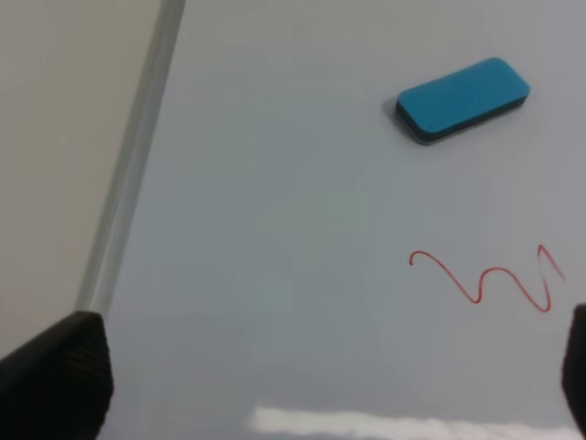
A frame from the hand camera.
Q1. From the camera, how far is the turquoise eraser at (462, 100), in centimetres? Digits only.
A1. 45.9

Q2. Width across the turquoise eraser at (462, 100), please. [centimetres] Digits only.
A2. 5.1

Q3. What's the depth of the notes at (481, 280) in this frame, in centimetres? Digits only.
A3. 38.7

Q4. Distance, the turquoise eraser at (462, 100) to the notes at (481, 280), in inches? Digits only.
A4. 6.2

